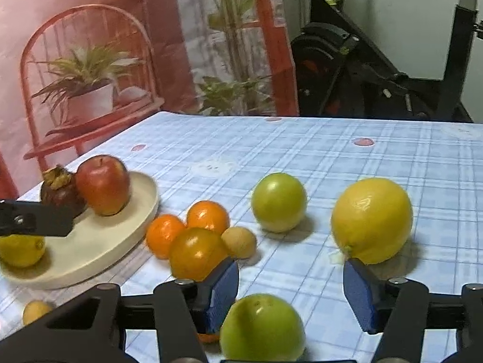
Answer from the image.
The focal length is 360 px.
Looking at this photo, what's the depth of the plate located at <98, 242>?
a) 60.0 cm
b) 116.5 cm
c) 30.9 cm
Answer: c) 30.9 cm
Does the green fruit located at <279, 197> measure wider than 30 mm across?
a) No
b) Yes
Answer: b) Yes
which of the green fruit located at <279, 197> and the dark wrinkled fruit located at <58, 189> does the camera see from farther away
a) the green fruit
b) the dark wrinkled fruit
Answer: b) the dark wrinkled fruit
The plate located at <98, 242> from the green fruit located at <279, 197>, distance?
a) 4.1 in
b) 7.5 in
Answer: b) 7.5 in
